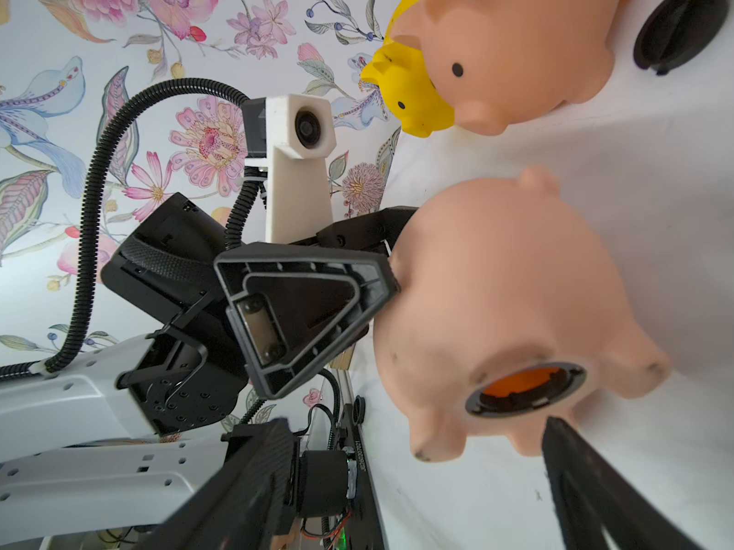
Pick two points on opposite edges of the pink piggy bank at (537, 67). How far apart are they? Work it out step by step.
Real span ~ 10.2 cm
Edge pixels: (426, 67), (612, 67)
Span in pixels = 612 - 426 = 186 px
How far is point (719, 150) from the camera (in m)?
0.12
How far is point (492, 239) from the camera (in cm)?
10.1
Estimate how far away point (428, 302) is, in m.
0.10
